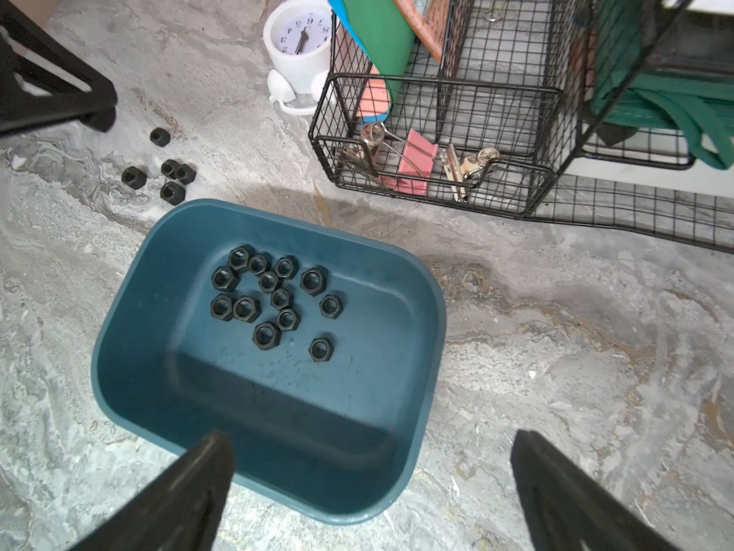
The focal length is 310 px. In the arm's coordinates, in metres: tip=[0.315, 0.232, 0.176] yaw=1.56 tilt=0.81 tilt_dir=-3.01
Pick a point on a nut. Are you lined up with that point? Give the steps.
Nut: pixel (265, 337)
Spot straight below the gripper: (406, 411)
Error right in the picture ≈ -0.125 m
Error up in the picture ≈ 0.054 m
Picture right, in the arm's axes = (cos(yaw), sin(yaw)) = (cos(1.56), sin(1.56)) = (0.011, 1.000)
Picture up, in the arm's axes = (-sin(yaw), cos(yaw)) = (-1.000, 0.011)
Move = error right · picture right + error up · picture up = -0.125 · (0.011, 1.000) + 0.054 · (-1.000, 0.011) = (-0.055, -0.124) m
Target = tip + move = (0.315, 0.232) + (-0.055, -0.124) = (0.260, 0.108) m
Length of the move = √((-0.055)² + (-0.124)²) = 0.136 m
Lined up (within 0.02 m)? 0.136 ≥ 0.02, so no
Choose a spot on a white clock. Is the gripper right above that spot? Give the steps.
White clock: pixel (298, 33)
Spot straight below the gripper: (406, 411)
Error right in the picture ≈ -0.107 m
Error up in the picture ≈ 0.357 m
Picture right, in the arm's axes = (cos(yaw), sin(yaw)) = (cos(1.56), sin(1.56)) = (0.011, 1.000)
Picture up, in the arm's axes = (-sin(yaw), cos(yaw)) = (-1.000, 0.011)
Move = error right · picture right + error up · picture up = -0.107 · (0.011, 1.000) + 0.357 · (-1.000, 0.011) = (-0.358, -0.103) m
Target = tip + move = (0.315, 0.232) + (-0.358, -0.103) = (-0.043, 0.129) m
Length of the move = √((-0.358)² + (-0.103)²) = 0.373 m
Lined up (within 0.02 m)? 0.373 ≥ 0.02, so no
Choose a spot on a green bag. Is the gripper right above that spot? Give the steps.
Green bag: pixel (724, 100)
Spot straight below the gripper: (406, 411)
Error right in the picture ≈ 0.184 m
Error up in the picture ≈ 0.157 m
Picture right, in the arm's axes = (cos(yaw), sin(yaw)) = (cos(1.56), sin(1.56)) = (0.011, 1.000)
Picture up, in the arm's axes = (-sin(yaw), cos(yaw)) = (-1.000, 0.011)
Move = error right · picture right + error up · picture up = 0.184 · (0.011, 1.000) + 0.157 · (-1.000, 0.011) = (-0.155, 0.186) m
Target = tip + move = (0.315, 0.232) + (-0.155, 0.186) = (0.160, 0.418) m
Length of the move = √((-0.155)² + 0.186²) = 0.242 m
Lined up (within 0.02 m)? 0.242 ≥ 0.02, so no
